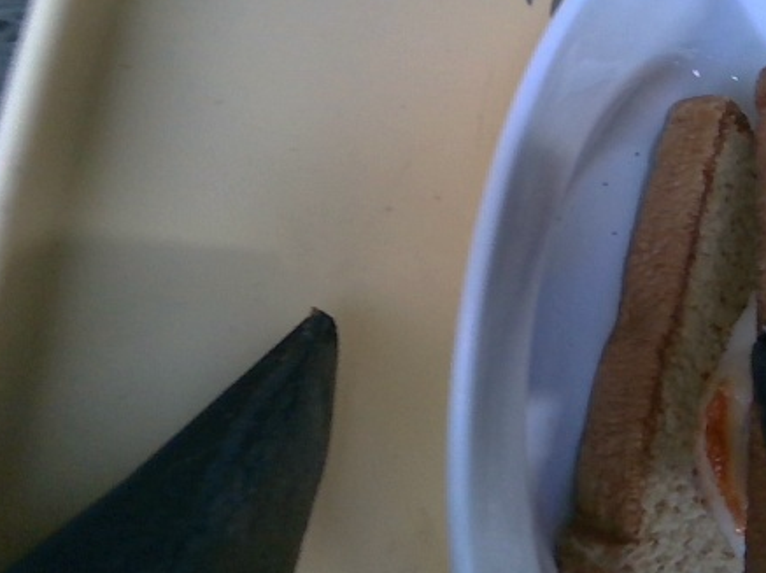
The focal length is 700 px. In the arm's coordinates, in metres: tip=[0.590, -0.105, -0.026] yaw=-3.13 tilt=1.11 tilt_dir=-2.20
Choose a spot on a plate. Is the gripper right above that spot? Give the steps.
Plate: at (686, 6)
Spot straight below the gripper: (505, 337)
Offset right in the image ≈ 0.047 m
Offset up in the image ≈ 0.074 m
Image right, in the arm's axes = (cos(yaw), sin(yaw)) = (cos(-3.13), sin(-3.13)) = (-1.000, -0.012)
Image up, in the arm's axes = (-sin(yaw), cos(yaw)) = (0.012, -1.000)
Move = offset right × image right + offset up × image up = 0.047 × (-1.000, -0.012) + 0.074 × (0.012, -1.000) = (-0.046, -0.075) m
Goal = tip + move = (0.590, -0.105) + (-0.046, -0.075) = (0.544, -0.180) m
Distance to move = √((-0.046)² + (-0.075)²) = 0.088 m
Lined up (within 0.02 m)? 0.088 ≥ 0.02, so no
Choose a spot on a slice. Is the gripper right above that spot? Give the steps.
Slice: at (644, 538)
Spot straight below the gripper: (505, 337)
Offset right in the image ≈ 0.047 m
Offset up in the image ≈ -0.035 m
Image right, in the arm's axes = (cos(yaw), sin(yaw)) = (cos(-3.13), sin(-3.13)) = (-1.000, -0.012)
Image up, in the arm's axes = (-sin(yaw), cos(yaw)) = (0.012, -1.000)
Move = offset right × image right + offset up × image up = 0.047 × (-1.000, -0.012) + (-0.035) × (0.012, -1.000) = (-0.047, 0.034) m
Goal = tip + move = (0.590, -0.105) + (-0.047, 0.034) = (0.543, -0.071) m
Distance to move = √((-0.047)² + 0.034²) = 0.058 m
Lined up (within 0.02 m)? 0.058 ≥ 0.02, so no
